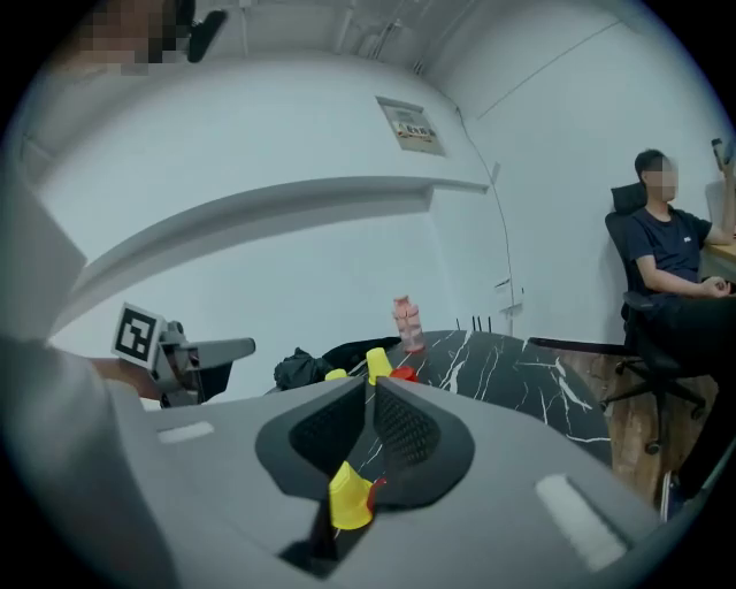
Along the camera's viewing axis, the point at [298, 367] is 47 centimetres out.
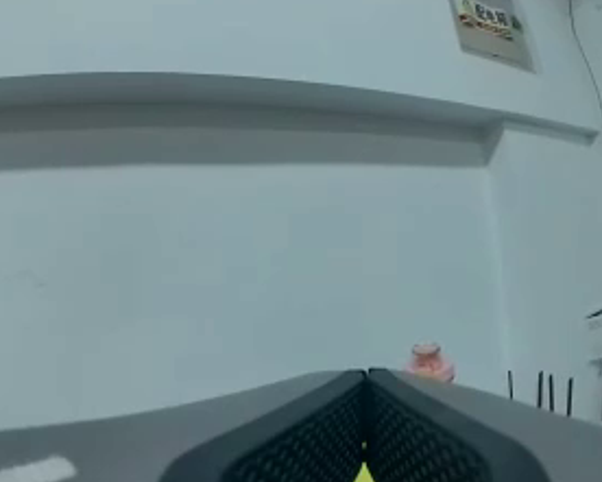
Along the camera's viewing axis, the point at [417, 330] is 91 centimetres out.
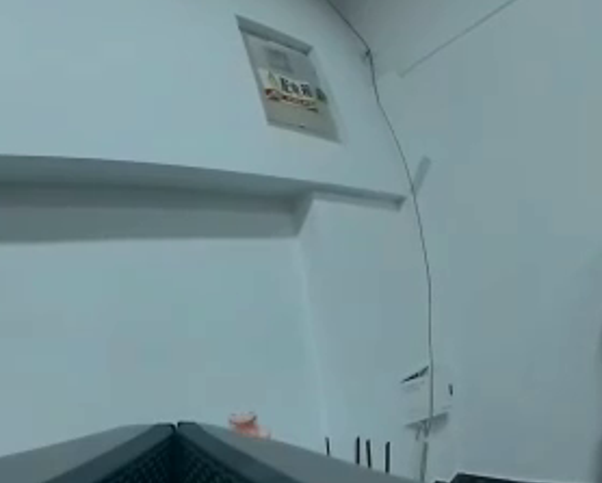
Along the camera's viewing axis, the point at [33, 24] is 57 centimetres out.
